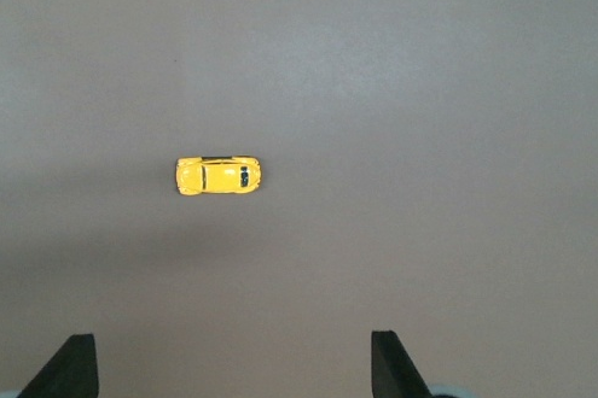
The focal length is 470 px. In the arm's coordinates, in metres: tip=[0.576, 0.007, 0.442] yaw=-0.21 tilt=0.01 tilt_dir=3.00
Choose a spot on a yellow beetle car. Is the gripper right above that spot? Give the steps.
Yellow beetle car: at (234, 174)
Spot straight below the gripper: (258, 178)
Error right in the picture ≈ -0.027 m
Error up in the picture ≈ 0.008 m
Picture right, in the arm's axes = (cos(yaw), sin(yaw)) = (cos(-0.21), sin(-0.21)) = (0.978, -0.208)
Picture up, in the arm's axes = (-sin(yaw), cos(yaw)) = (0.208, 0.978)
Move = error right × picture right + error up × picture up = -0.027 × (0.978, -0.208) + 0.008 × (0.208, 0.978) = (-0.025, 0.013) m
New position = tip + move = (0.576, 0.007) + (-0.025, 0.013) = (0.551, 0.020) m
Distance to move = √((-0.025)² + 0.013²) = 0.028 m
Lined up (within 0.02 m)? 0.028 ≥ 0.02, so no
